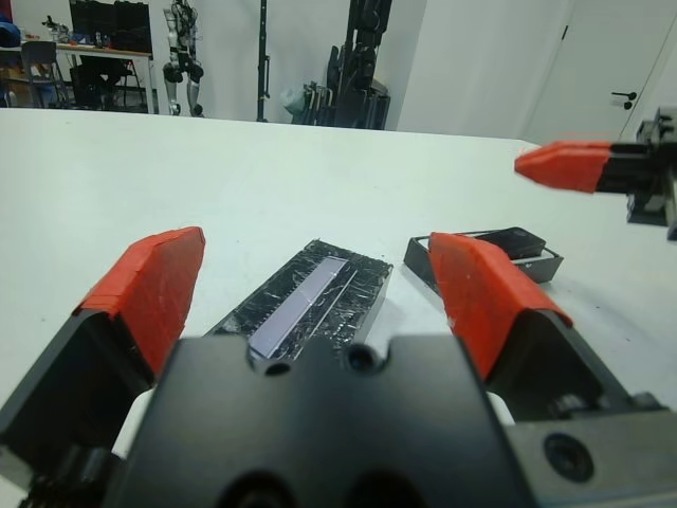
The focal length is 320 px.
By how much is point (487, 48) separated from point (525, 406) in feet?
9.896

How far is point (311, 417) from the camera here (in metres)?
0.046

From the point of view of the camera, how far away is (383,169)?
1.467 feet

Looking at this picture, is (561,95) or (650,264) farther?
(561,95)

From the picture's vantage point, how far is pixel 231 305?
0.177 m

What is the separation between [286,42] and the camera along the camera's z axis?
7.777ft

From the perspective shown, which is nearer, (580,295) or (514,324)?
(514,324)

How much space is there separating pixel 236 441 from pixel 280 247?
19.6 cm

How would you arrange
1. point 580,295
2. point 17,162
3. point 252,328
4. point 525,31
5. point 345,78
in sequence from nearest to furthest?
point 252,328 → point 580,295 → point 17,162 → point 345,78 → point 525,31

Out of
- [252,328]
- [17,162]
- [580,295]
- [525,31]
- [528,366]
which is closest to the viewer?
[528,366]

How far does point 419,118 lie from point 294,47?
1.093 metres

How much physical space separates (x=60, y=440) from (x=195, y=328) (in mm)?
104

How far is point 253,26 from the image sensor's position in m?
2.272

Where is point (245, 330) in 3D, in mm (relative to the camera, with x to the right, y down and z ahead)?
(-30, 27, 131)

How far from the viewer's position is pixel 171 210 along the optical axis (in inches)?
10.38

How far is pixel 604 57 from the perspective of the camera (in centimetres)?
204.7

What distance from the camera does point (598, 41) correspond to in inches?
81.94

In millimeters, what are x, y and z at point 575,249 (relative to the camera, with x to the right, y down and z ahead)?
(252, -17, 310)

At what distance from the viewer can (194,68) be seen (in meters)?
1.949

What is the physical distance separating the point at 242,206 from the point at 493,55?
9.529 feet

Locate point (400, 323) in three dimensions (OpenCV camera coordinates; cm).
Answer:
(4.7, 3.3, 18.3)

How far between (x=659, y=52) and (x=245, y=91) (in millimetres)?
2666
